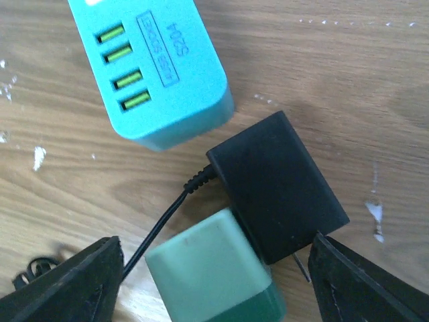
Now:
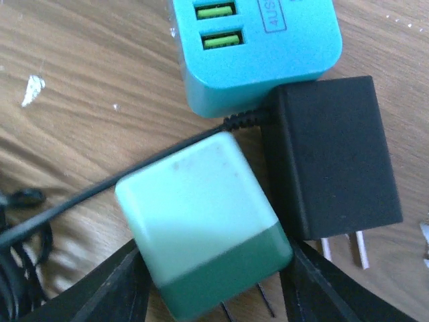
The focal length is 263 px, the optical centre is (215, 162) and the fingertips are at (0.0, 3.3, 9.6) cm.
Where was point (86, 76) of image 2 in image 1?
[70, 139]
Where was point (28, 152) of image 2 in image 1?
[43, 202]
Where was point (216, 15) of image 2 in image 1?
[129, 82]
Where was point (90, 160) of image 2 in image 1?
[83, 200]
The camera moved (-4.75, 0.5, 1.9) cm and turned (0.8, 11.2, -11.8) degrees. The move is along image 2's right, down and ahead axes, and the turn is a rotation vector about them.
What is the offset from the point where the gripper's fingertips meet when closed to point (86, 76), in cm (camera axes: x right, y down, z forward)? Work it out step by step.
In image 1: (70, 139)
Lens distortion: small
Corrected for the turn = (70, 139) rotated by (-0.8, -11.2, 11.8) degrees = (4, 101)
Disparity in x = 4 - 86 = -82 px
Pixels from centre = 4 - 215 = -211 px
Depth = (focal length * move right - pixels from centre * move ahead) / disparity = (263 * (-4.75) - (-211) * 1.9) / (-82) = (-1249.25 - (-400.9)) / (-82) = -848.35 / (-82) = 10.3 cm
Right of the camera = (x - centre x) * depth / focal length = (86 - 215) * 10.3 / 263 = -5.1 cm
Down from the camera = (y - centre y) * depth / focal length = (76 - 162) * 10.3 / 263 = -3.4 cm
Offset = (right, down, depth) - fingertips = (-5.1, -3.4, 10.3) - (0.0, 3.3, 9.6) = (-5.1, -6.7, 0.7) cm
If I closed now, would that point be between the fingertips? no
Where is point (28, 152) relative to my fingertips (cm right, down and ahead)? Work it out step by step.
In image 1: (43, 202)
Lens distortion: small
Corrected for the turn = (43, 202) rotated by (-0.8, -11.2, 11.8) degrees = (-49, 165)
Disparity in x = -49 - 28 = -77 px
Pixels from centre = -49 - 215 = -264 px
Depth = (focal length * move right - pixels from centre * move ahead) / disparity = (263 * (-4.75) - (-264) * 1.9) / (-77) = (-1249.25 - (-501.6)) / (-77) = -747.65 / (-77) = 9.7 cm
Right of the camera = (x - centre x) * depth / focal length = (28 - 215) * 9.7 / 263 = -6.9 cm
Down from the camera = (y - centre y) * depth / focal length = (152 - 162) * 9.7 / 263 = -0.4 cm
Offset = (right, down, depth) - fingertips = (-6.9, -0.4, 9.7) - (0.0, 3.3, 9.6) = (-6.9, -3.7, 0.1) cm
If I closed now, would that point be between the fingertips? no
